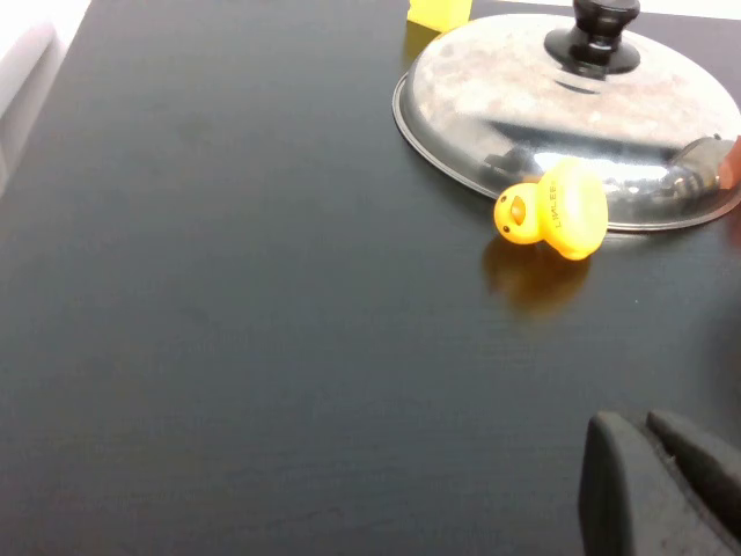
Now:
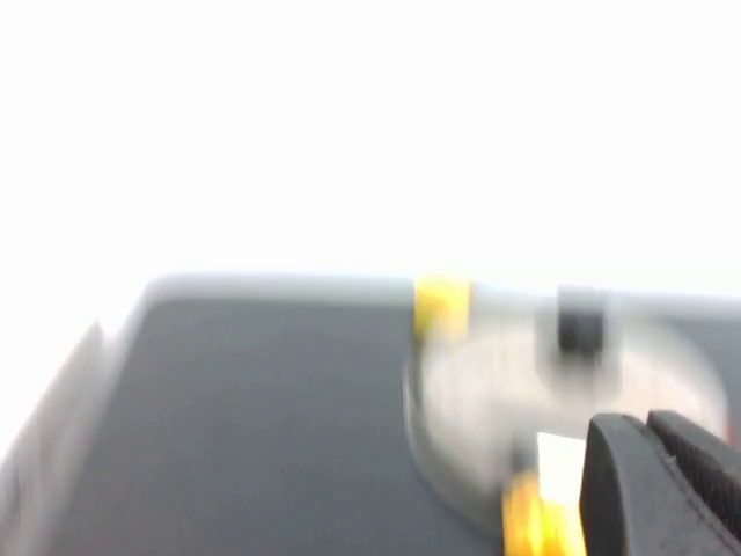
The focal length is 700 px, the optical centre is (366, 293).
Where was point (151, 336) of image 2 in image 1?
[127, 19]
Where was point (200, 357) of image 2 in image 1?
[185, 44]
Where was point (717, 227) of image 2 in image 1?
out of view
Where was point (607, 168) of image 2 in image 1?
out of view
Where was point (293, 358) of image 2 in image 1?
[290, 51]
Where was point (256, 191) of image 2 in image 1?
out of view
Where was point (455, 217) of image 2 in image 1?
out of view
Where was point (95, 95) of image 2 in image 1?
out of view
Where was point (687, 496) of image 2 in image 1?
on the gripper
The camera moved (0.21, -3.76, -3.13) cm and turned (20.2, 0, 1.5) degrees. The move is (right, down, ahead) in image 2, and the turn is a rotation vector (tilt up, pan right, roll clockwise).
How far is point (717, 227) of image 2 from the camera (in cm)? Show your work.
Same point in image 1: out of view, so can't triangulate
Depth ≈ 67.2 cm
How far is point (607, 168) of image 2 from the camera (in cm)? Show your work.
Same point in image 1: out of view, so can't triangulate
Depth ≈ 63.7 cm
